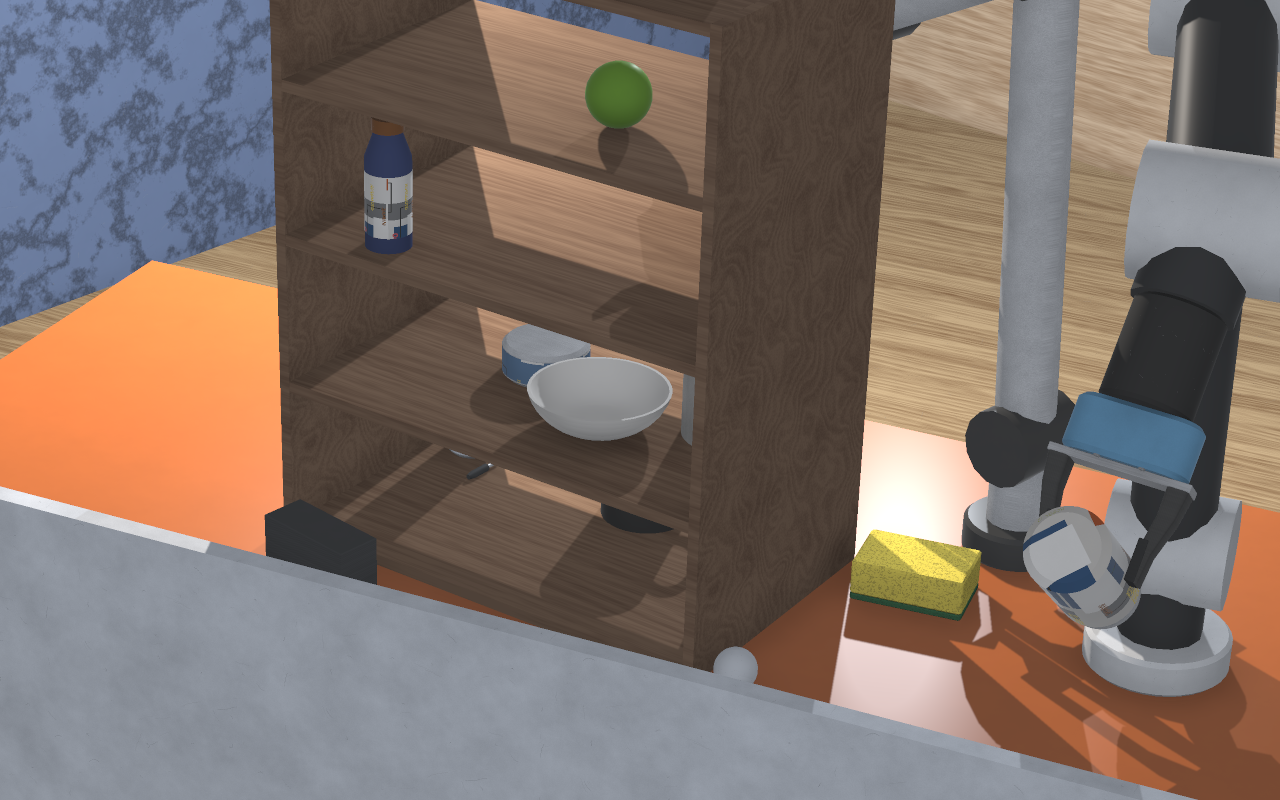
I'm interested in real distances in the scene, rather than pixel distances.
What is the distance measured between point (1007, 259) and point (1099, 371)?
2558mm

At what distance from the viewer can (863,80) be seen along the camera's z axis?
2.550 meters

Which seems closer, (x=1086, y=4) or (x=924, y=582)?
(x=924, y=582)

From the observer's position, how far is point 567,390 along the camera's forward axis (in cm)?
272.1

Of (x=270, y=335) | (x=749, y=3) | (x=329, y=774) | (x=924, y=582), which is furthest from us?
(x=270, y=335)

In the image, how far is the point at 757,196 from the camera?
244.6 centimetres

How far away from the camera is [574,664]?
2366 mm

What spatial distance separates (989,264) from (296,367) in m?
3.045

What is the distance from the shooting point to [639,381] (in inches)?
107.13

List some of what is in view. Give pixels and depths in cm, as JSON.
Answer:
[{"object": "bowl", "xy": [599, 397], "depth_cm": 272.5}, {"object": "sponge", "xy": [915, 574], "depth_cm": 270.9}]

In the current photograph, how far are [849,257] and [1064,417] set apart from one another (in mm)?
300

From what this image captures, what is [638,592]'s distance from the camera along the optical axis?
272.0 cm

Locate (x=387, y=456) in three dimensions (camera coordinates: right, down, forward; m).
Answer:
(-0.255, 0.057, 2.926)

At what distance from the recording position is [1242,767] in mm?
2507

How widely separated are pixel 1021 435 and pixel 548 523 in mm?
470

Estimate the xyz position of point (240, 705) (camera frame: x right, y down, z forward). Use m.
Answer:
(-0.351, 0.268, 2.538)

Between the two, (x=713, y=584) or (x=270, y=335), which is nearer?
(x=713, y=584)

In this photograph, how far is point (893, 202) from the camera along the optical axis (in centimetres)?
588.6
